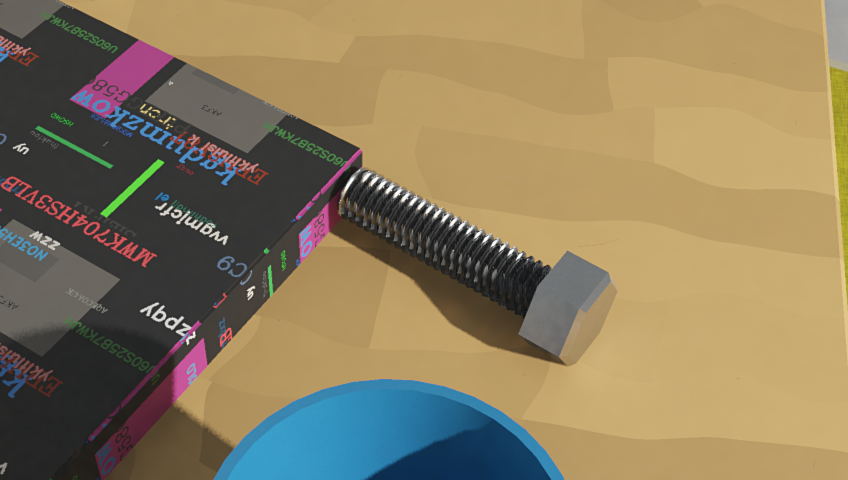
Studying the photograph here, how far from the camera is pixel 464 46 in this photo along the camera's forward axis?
56.4cm

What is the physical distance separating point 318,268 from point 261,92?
89 millimetres

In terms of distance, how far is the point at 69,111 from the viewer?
1.642 ft

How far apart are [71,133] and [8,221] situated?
0.141 ft

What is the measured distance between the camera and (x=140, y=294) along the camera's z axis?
0.449 metres

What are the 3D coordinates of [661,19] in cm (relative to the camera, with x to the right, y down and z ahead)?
(9.6, -8.9, 57.9)

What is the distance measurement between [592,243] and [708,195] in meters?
0.050

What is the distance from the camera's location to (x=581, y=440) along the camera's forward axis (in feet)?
1.470

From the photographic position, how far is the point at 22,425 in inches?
16.41

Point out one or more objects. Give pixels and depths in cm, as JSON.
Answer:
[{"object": "bolt", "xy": [487, 265], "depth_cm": 46.4}]

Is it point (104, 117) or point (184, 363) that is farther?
point (104, 117)

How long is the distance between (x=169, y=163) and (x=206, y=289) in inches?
2.24

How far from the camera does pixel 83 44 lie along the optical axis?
52.3cm

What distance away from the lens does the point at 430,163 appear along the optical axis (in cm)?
52.3

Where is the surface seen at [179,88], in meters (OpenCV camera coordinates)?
(-0.087, -0.054, 0.510)

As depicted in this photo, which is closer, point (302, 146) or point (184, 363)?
point (184, 363)

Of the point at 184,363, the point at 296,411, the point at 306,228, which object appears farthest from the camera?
the point at 306,228

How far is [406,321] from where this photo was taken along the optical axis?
476 millimetres
